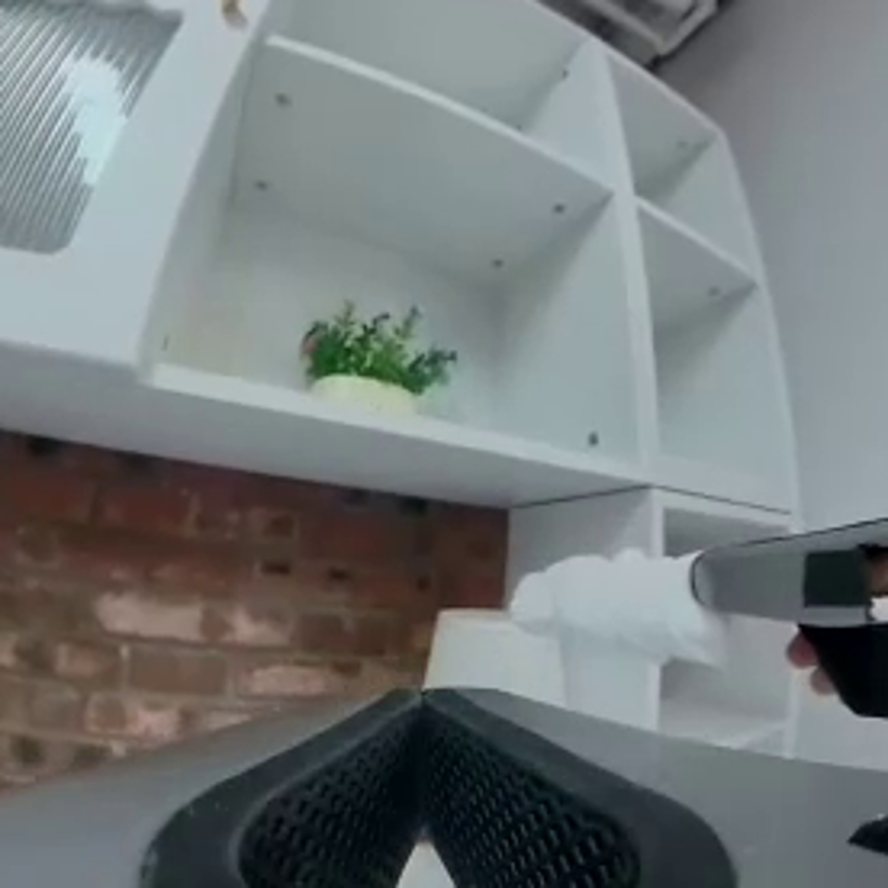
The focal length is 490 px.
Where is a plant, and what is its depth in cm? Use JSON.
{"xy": [371, 349], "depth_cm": 48.3}
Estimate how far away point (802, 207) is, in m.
0.81
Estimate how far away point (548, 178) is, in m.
0.47
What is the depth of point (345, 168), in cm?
48.0
